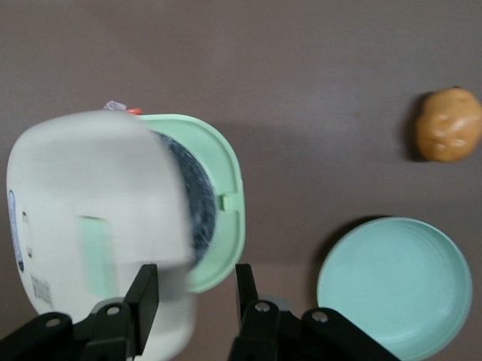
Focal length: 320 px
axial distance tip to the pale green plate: 259 mm.
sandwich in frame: No.
